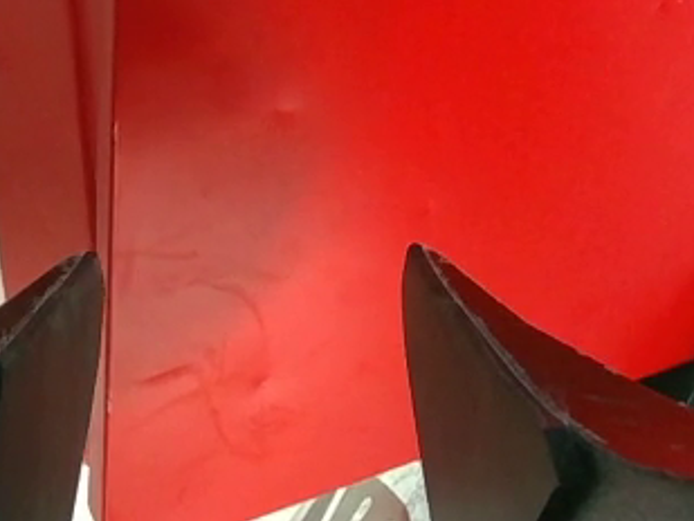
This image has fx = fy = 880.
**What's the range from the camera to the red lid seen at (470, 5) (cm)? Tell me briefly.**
The z-distance from the camera to the red lid seen at (470, 5) is 18 cm.

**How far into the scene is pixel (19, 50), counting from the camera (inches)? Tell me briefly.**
Pixel (19, 50) appears at a camera distance of 7 in.

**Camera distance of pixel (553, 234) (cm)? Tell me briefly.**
Measured from the camera, pixel (553, 234) is 24 cm away.

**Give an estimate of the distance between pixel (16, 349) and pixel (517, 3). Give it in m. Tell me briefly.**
The direct distance between pixel (16, 349) and pixel (517, 3) works out to 0.13 m.

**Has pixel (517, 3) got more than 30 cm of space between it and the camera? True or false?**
false

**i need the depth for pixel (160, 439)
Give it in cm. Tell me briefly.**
From the viewpoint of this photo, pixel (160, 439) is 20 cm away.

